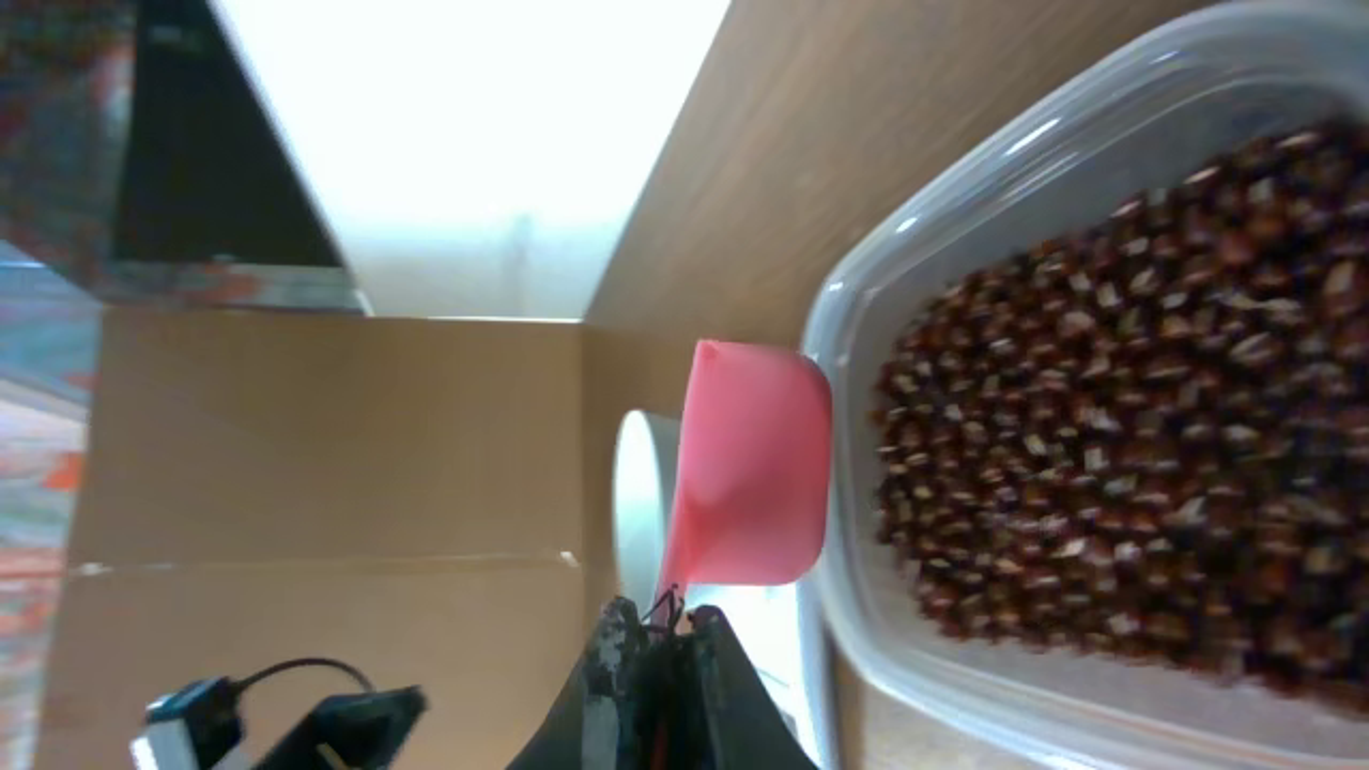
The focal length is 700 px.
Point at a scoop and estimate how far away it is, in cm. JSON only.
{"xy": [749, 516], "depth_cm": 10.4}
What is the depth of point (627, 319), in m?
0.869
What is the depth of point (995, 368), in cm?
17.0
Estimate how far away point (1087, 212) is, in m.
0.144
